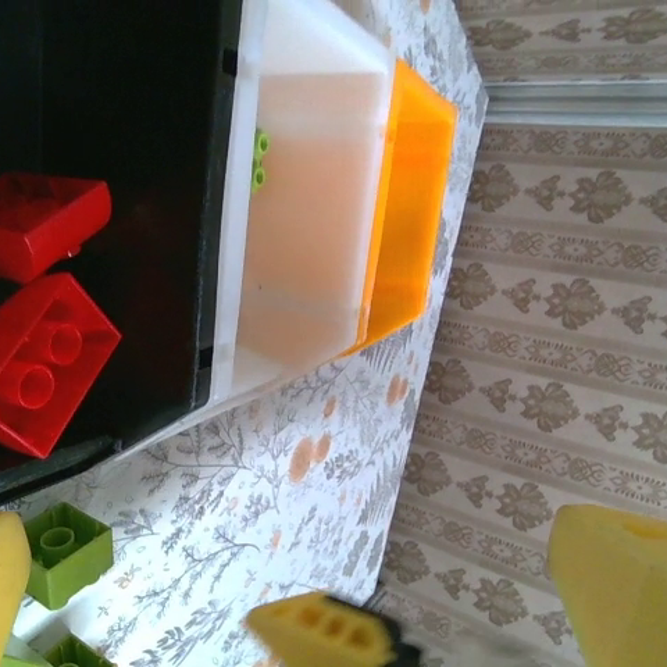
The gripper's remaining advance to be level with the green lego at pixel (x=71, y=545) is 9 cm.
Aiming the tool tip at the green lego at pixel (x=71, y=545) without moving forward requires 9 cm left and 10 cm down.
